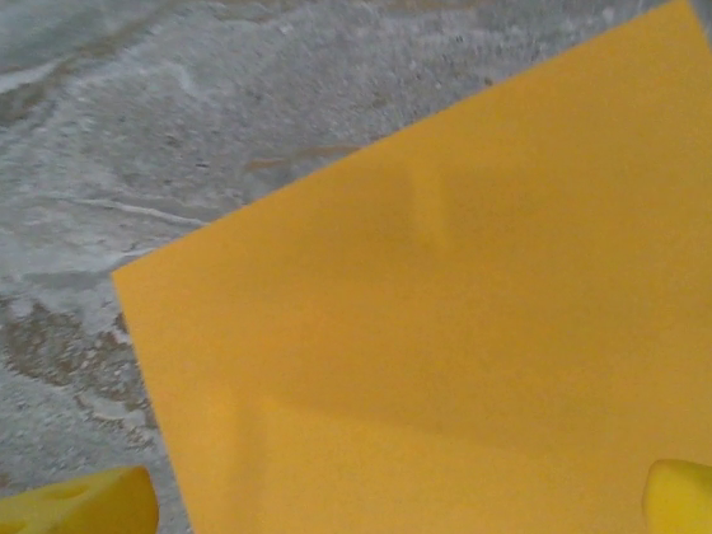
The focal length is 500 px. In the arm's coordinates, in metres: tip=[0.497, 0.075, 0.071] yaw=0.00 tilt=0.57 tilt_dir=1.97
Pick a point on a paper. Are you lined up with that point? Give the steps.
Paper: pixel (424, 364)
Going straight down, the gripper lands at: (443, 435)
Offset right in the image: about -0.005 m
Offset up in the image: about 0.021 m
Image right, in the arm's axes = (cos(yaw), sin(yaw)) = (cos(0.00), sin(0.00)) = (1.000, 0.000)
Image up, in the arm's axes = (-sin(yaw), cos(yaw)) = (0.000, 1.000)
Move = offset right * image right + offset up * image up = -0.005 * (1.000, 0.000) + 0.021 * (0.000, 1.000) = (-0.005, 0.021) m
Goal = tip + move = (0.497, 0.075) + (-0.005, 0.021) = (0.492, 0.096) m
Length of the move = sqrt((-0.005)^2 + 0.021^2) = 0.022 m
Lined up (within 0.02 m)? 0.022 >= 0.02, so no
